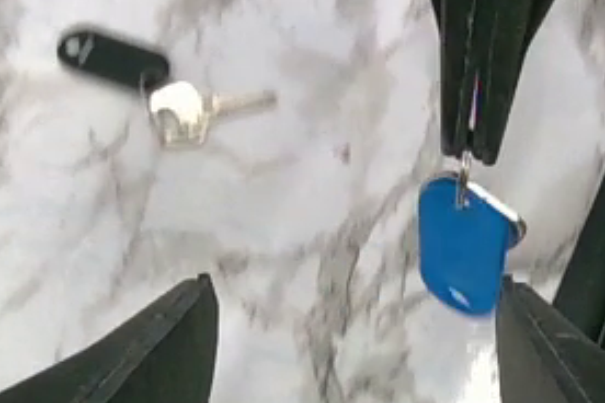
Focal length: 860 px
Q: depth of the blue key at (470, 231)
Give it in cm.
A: 19cm
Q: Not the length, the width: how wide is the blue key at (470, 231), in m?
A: 0.02m
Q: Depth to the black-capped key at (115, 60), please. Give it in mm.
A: 359mm
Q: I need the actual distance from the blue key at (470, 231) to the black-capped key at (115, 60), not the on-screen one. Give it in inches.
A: 9in
